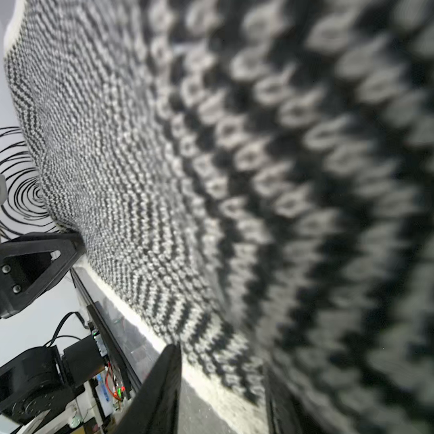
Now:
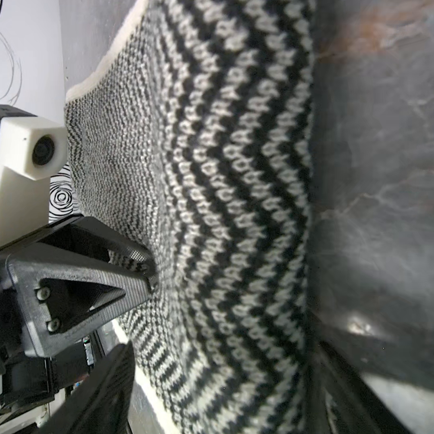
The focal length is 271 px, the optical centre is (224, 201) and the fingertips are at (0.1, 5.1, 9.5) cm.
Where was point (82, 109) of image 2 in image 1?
[24, 56]
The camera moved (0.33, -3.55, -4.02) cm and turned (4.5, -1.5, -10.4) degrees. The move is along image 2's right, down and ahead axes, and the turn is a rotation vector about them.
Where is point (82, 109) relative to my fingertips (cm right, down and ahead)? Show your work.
In image 1: (24, 56)
Lens distortion: small
Without the rotation = (24, 56) rotated by (-4.5, 1.5, 10.4) degrees = (68, 54)
Parallax in y = 54 − 109 = -55 px
Pixels from centre = 54 − 201 = -147 px
Depth = (focal length × move down − pixels from centre × move ahead) / parallax = (271 × (-3.55) − (-147) × (-4.02)) / (-55) = (-962.05 − 590.94) / (-55) = -1552.99 / (-55) = 28.2 cm
Right of the camera ≈ -14.7 cm
Down from the camera ≈ -9.0 cm
From the fingertips = (right, down, depth) − fingertips = (-14.7, -9.0, 28.2) − (0.1, 5.1, 9.5) = (-14.8, -14.1, 18.7) cm
Between the fingers? no
